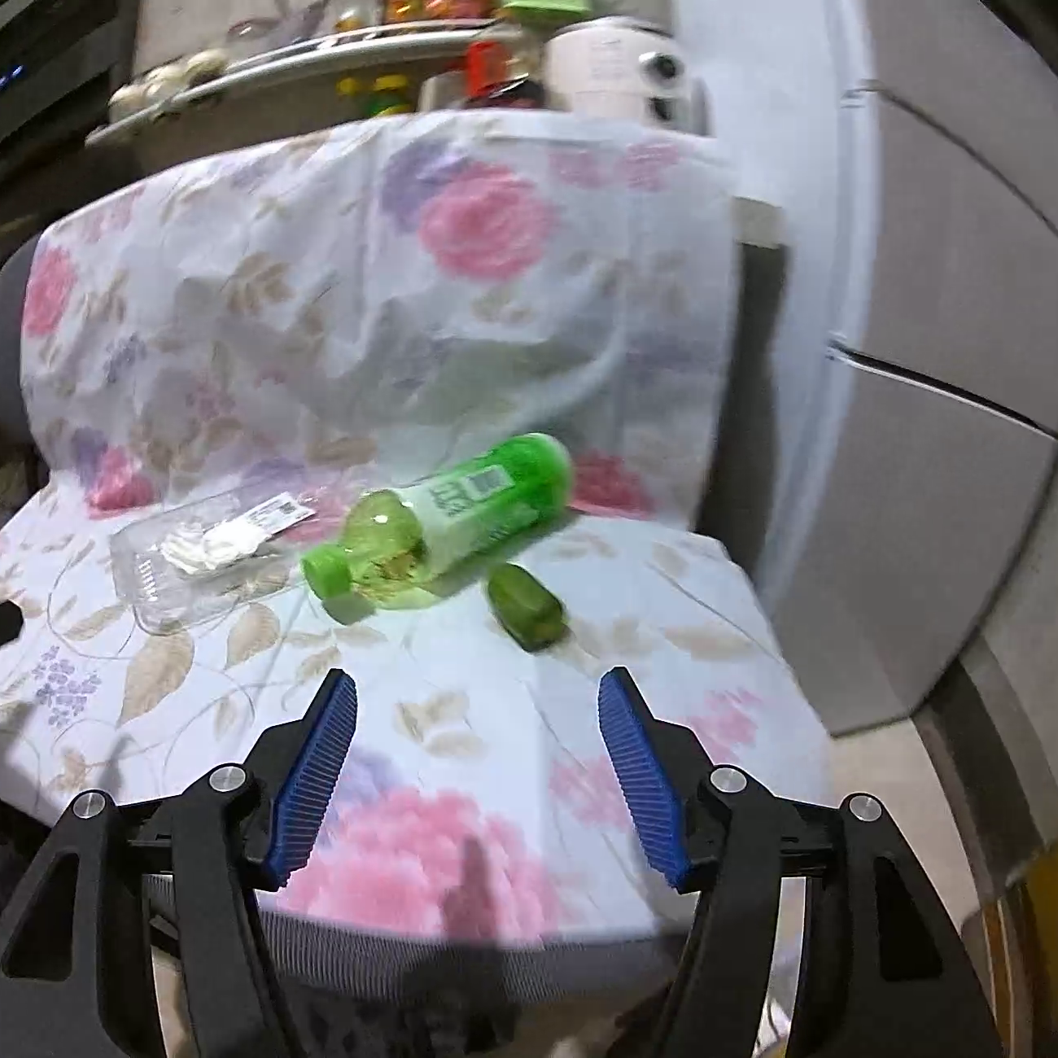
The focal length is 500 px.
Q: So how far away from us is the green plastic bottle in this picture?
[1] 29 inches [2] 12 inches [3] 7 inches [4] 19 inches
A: 2
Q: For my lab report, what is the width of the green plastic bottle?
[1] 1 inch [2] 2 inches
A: 2
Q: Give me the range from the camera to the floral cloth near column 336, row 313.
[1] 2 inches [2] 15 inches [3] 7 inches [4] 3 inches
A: 2
